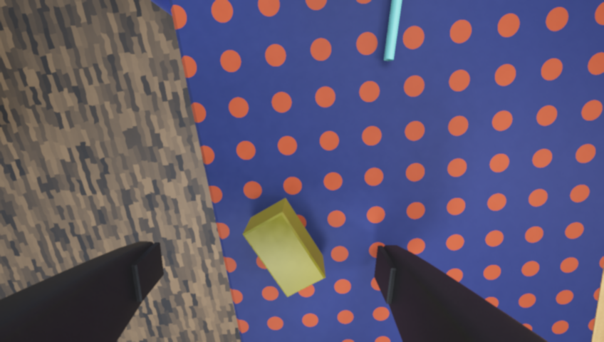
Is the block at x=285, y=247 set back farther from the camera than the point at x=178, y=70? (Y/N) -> N
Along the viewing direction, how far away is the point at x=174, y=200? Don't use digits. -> one thousand eighty-nine millimetres
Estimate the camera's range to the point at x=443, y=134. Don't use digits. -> one hundred four millimetres
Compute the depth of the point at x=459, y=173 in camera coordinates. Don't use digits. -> one hundred eight millimetres
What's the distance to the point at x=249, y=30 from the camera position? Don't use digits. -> ninety-six millimetres
